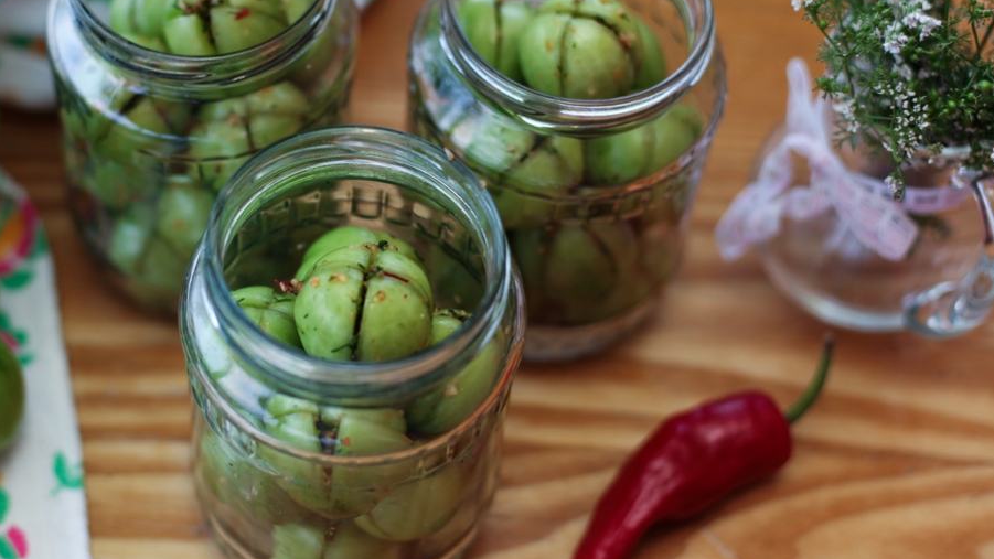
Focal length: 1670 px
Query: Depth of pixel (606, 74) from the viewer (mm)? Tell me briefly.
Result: 485 mm from the camera.
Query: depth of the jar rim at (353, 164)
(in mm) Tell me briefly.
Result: It's 479 mm away.
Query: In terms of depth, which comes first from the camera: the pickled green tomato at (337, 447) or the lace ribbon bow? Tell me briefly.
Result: The pickled green tomato.
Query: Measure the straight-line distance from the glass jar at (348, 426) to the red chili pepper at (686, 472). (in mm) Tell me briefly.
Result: I'd say 131 mm.
